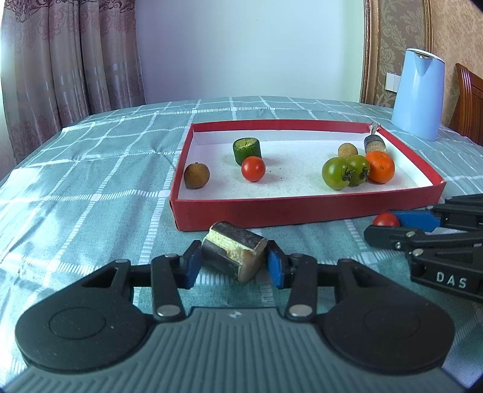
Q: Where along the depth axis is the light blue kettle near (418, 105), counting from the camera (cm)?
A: Depth: 39.3cm.
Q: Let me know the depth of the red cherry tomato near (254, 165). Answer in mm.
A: 235mm.
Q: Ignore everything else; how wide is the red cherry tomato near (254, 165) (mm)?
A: Something like 25mm.
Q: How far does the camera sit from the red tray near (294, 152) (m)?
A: 0.305m from the camera.
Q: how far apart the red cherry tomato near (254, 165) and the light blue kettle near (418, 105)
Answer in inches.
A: The distance is about 19.8in.
